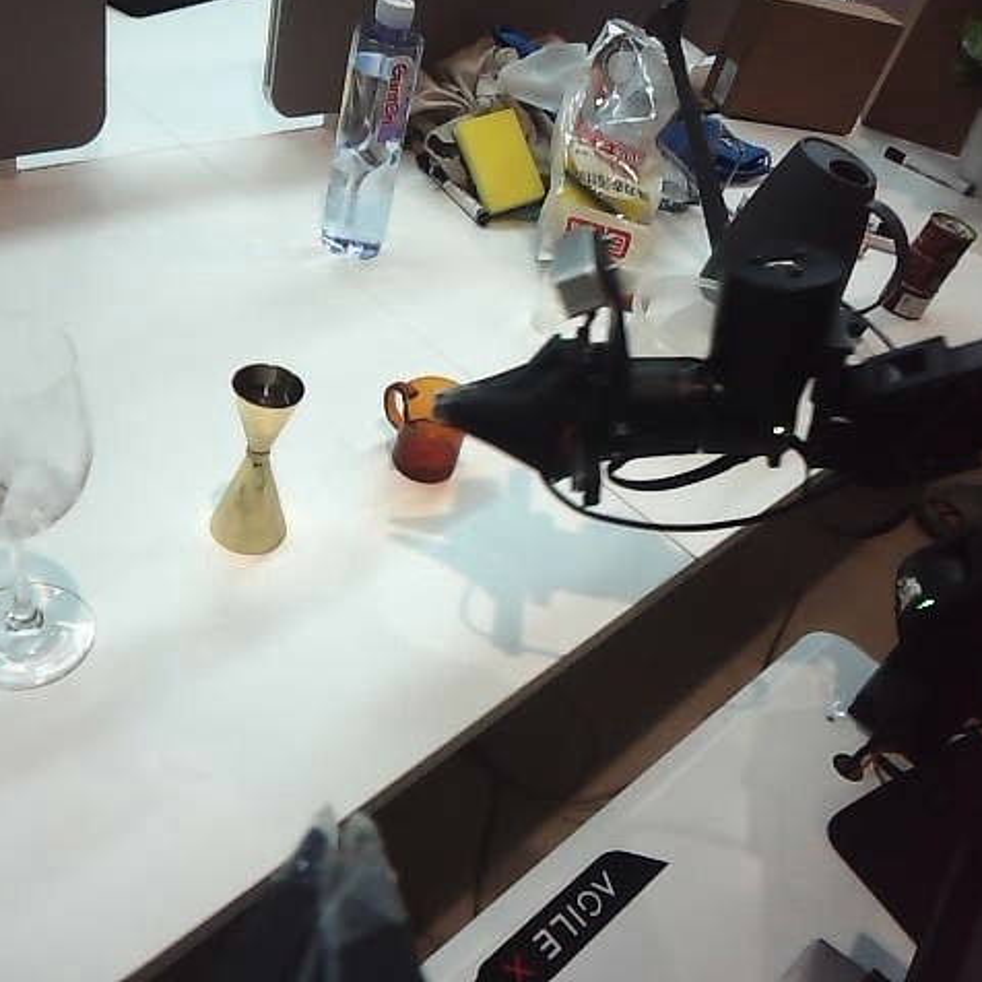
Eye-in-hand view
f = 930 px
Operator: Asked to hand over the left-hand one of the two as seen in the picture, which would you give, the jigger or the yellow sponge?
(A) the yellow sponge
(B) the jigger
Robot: B
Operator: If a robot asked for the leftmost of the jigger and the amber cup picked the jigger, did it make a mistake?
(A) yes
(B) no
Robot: B
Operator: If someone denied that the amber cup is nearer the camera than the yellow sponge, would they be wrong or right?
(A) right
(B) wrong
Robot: B
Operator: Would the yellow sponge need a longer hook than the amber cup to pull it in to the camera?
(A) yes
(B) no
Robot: A
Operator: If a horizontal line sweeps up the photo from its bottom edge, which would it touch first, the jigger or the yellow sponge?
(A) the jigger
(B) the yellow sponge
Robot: A
